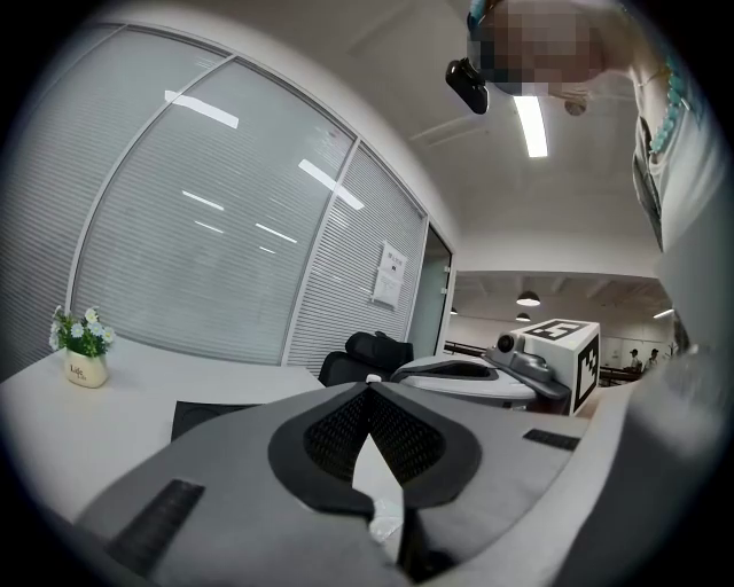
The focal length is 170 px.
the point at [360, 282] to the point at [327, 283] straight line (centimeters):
27
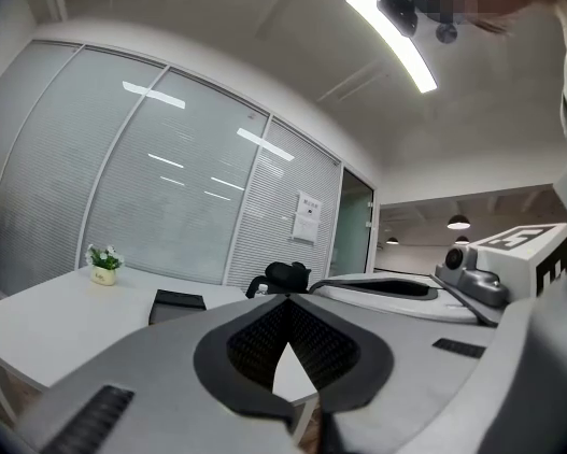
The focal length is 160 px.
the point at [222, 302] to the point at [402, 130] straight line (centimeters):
379
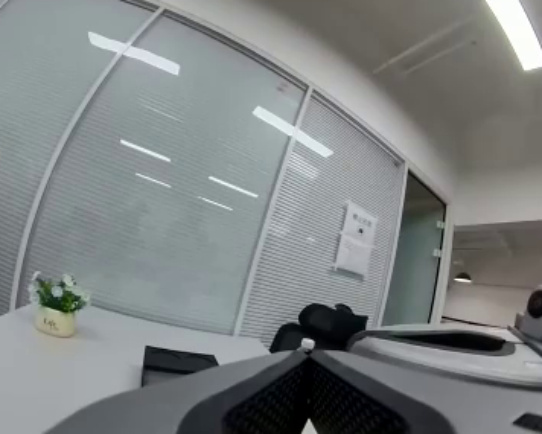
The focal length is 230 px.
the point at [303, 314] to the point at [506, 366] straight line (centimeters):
112
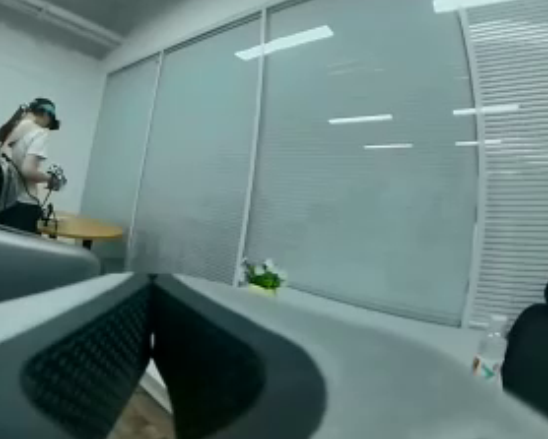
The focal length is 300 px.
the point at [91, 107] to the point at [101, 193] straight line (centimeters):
117
